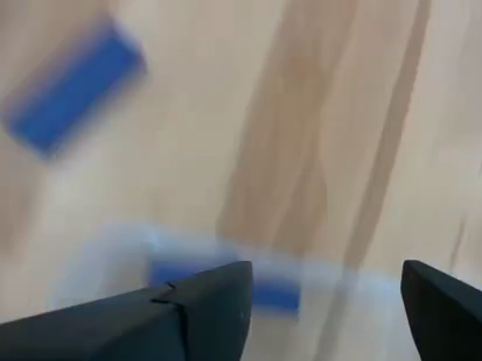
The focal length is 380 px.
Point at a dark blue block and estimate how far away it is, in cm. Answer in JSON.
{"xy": [41, 121], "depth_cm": 19.5}
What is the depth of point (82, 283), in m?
0.20
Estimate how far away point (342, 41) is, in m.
0.25
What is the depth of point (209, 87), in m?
0.22
